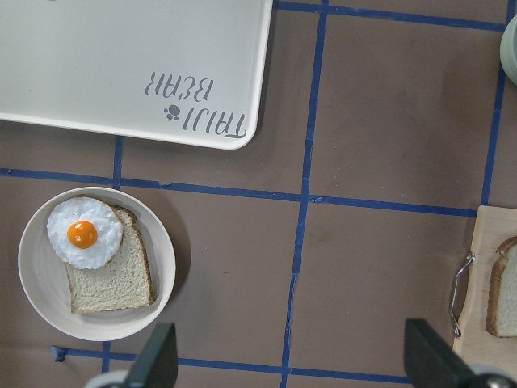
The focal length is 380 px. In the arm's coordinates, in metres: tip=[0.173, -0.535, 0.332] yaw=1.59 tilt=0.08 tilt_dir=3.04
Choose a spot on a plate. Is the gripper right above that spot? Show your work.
Plate: at (42, 270)
Going straight down, the gripper lands at: (268, 229)
Error right in the image ~ -0.292 m
Error up in the image ~ -0.045 m
Image right, in the arm's axes = (cos(yaw), sin(yaw)) = (cos(1.59), sin(1.59)) = (-0.019, 1.000)
Image up, in the arm's axes = (-sin(yaw), cos(yaw)) = (-1.000, -0.019)
Move = error right * image right + error up * image up = -0.292 * (-0.019, 1.000) + (-0.045) * (-1.000, -0.019) = (0.051, -0.291) m
New position = tip + move = (0.173, -0.535) + (0.051, -0.291) = (0.224, -0.826) m
Distance to move = sqrt(0.051**2 + (-0.291)**2) = 0.295 m
Lined up (within 0.02 m)? 0.295 >= 0.02, so no
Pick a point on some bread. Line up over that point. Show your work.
Bread: at (502, 314)
Going straight down, the gripper lands at: (268, 229)
Error right in the image ~ 0.299 m
Error up in the image ~ -0.115 m
Image right, in the arm's axes = (cos(yaw), sin(yaw)) = (cos(1.59), sin(1.59)) = (-0.019, 1.000)
Image up, in the arm's axes = (-sin(yaw), cos(yaw)) = (-1.000, -0.019)
Move = error right * image right + error up * image up = 0.299 * (-0.019, 1.000) + (-0.115) * (-1.000, -0.019) = (0.109, 0.301) m
New position = tip + move = (0.173, -0.535) + (0.109, 0.301) = (0.282, -0.234) m
Distance to move = sqrt(0.109**2 + 0.301**2) = 0.320 m
Lined up to begin with (within 0.02 m)? 0.320 >= 0.02, so no
